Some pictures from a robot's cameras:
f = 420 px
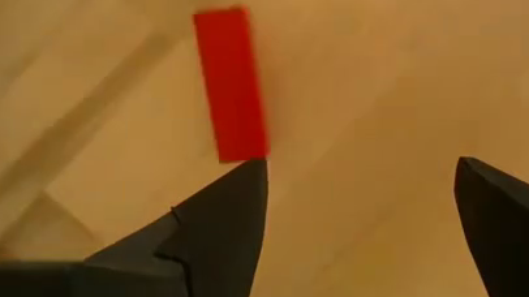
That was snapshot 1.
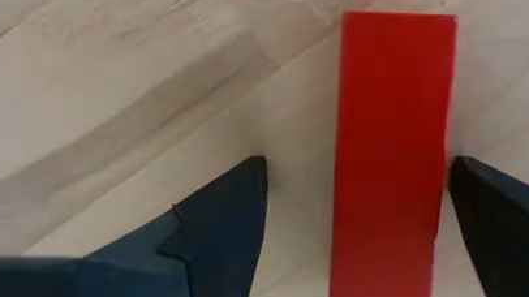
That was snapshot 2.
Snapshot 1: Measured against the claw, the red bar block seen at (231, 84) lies left.
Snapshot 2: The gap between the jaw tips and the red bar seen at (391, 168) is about 1.8 cm.
